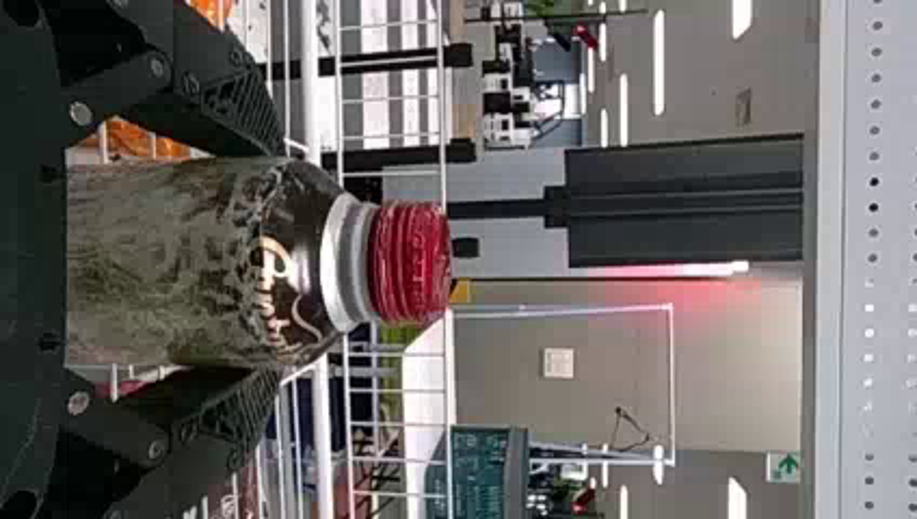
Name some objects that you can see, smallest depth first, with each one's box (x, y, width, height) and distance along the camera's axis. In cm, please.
- white perforated metal panel: [805, 0, 112, 519], 29.2 cm
- green exit sign: [766, 452, 36, 32], 263.8 cm

